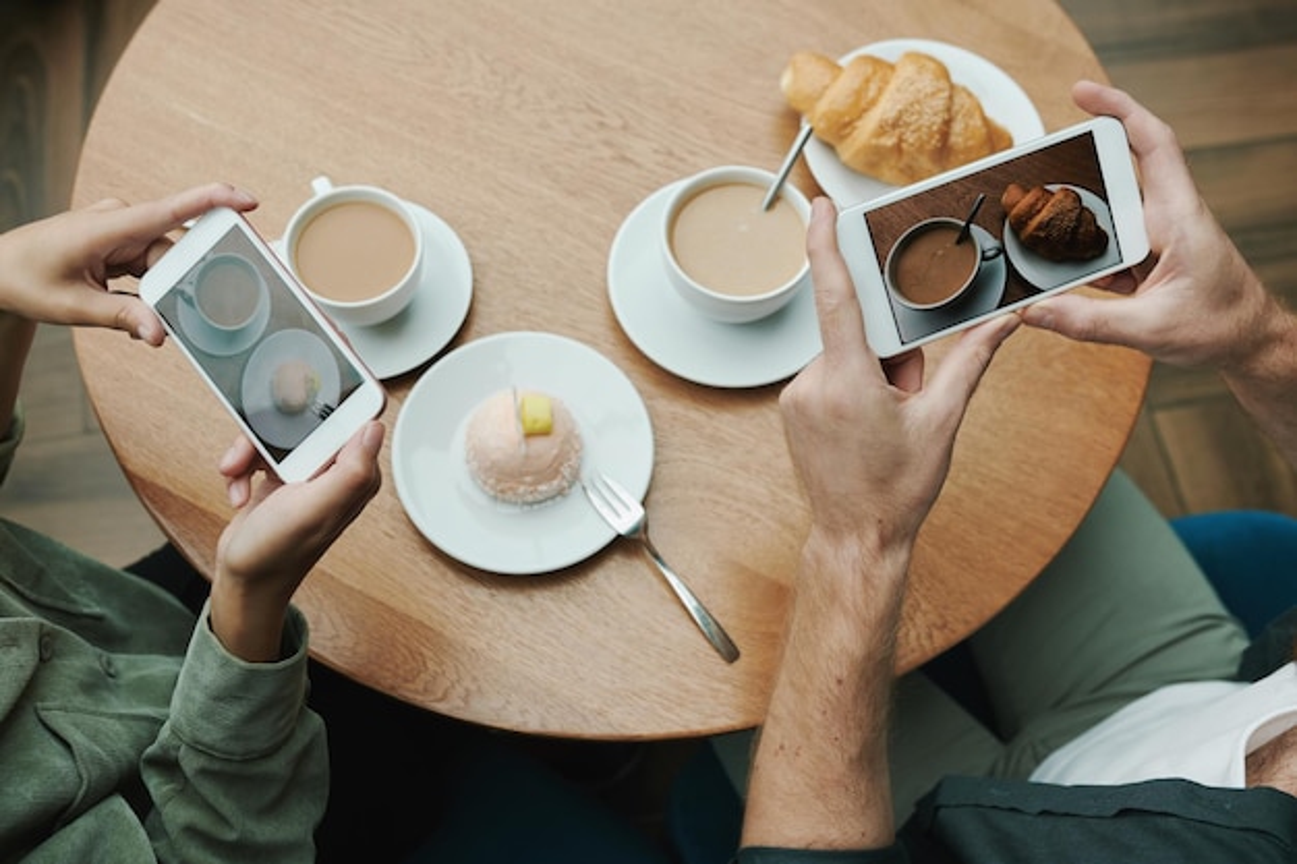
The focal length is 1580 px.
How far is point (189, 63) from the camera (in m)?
0.973
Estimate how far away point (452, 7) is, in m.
0.987
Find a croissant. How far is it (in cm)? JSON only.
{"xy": [891, 114], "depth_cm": 92.8}
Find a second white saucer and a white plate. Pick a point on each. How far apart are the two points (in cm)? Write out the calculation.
Second white saucer: at (695, 330), depth ≈ 93.4 cm
White plate: at (460, 492), depth ≈ 90.2 cm
Gap across the image ≈ 16.5 cm
Depth gap = 93.4 - 90.2 = 3.2 cm
Straight-line distance = √(gap across the image² + depth gap²) = √(16.5² + 3.2²) = 16.8 cm
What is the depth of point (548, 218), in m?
0.957
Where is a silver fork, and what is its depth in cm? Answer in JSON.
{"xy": [639, 531], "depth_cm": 89.2}
